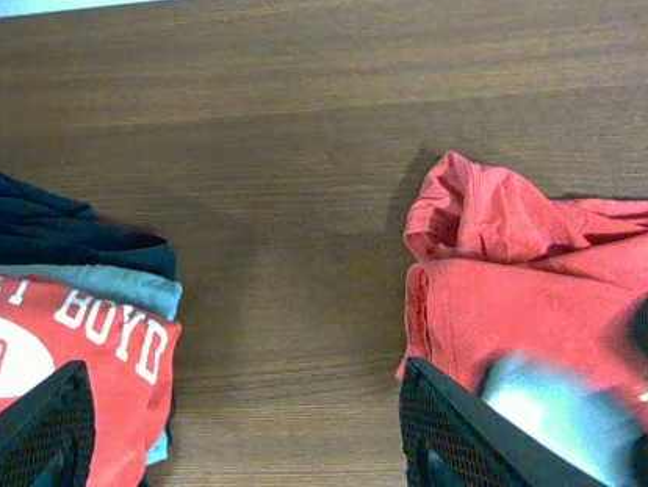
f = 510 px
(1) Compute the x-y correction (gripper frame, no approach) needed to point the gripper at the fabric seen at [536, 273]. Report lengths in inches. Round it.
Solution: 10in to the right, 7in down
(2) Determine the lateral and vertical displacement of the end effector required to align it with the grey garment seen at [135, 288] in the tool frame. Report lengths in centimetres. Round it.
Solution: 9cm to the left, 17cm down
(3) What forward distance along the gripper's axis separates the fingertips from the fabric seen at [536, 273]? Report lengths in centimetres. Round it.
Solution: 30cm
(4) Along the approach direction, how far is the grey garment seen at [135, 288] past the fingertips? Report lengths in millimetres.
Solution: 273mm
